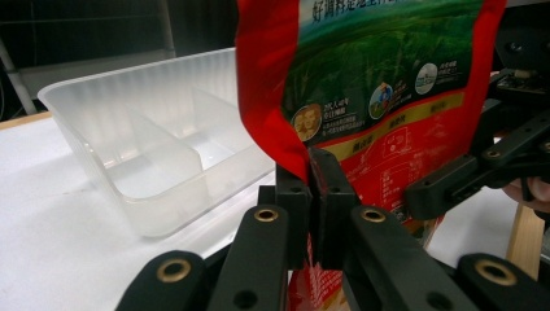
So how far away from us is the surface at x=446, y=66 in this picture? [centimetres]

About 13.1 cm

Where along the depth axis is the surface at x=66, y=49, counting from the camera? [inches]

About 52.7 in

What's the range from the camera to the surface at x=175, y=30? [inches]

About 74.0 in

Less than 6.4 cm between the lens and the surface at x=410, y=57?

No

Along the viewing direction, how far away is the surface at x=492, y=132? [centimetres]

About 17.2 cm

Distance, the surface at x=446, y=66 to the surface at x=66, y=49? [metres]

About 1.683 m

